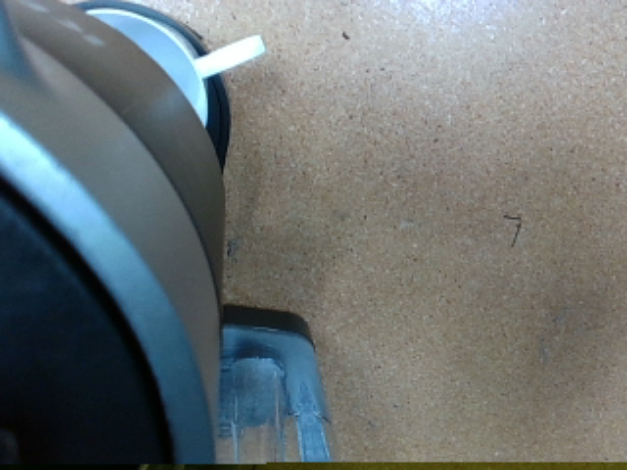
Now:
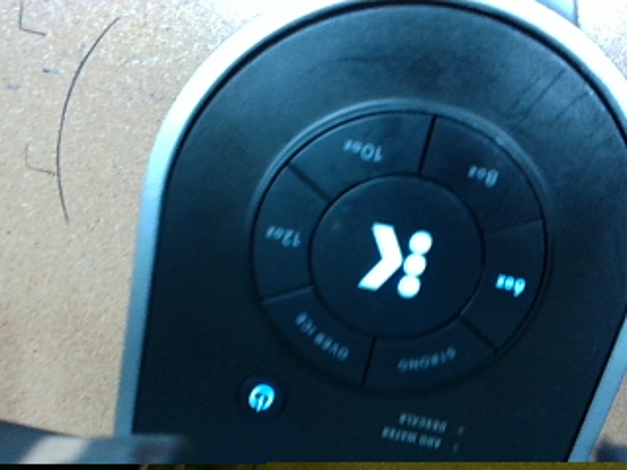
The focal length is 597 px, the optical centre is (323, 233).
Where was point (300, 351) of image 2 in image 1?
out of view
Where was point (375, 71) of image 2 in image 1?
out of view
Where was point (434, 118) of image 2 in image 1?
out of view
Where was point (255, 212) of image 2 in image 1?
out of view
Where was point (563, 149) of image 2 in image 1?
out of view
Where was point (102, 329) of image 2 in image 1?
out of view
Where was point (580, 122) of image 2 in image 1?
out of view
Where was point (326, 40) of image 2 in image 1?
out of view
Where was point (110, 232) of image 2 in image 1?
out of view
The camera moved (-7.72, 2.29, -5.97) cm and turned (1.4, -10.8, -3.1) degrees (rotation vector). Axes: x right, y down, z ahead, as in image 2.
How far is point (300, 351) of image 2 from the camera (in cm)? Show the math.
Match in image 1: out of view, so can't triangulate
Depth by eye ≈ 14.4 cm
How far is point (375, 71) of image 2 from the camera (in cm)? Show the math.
Match in image 1: out of view, so can't triangulate
Depth by eye ≈ 12.5 cm
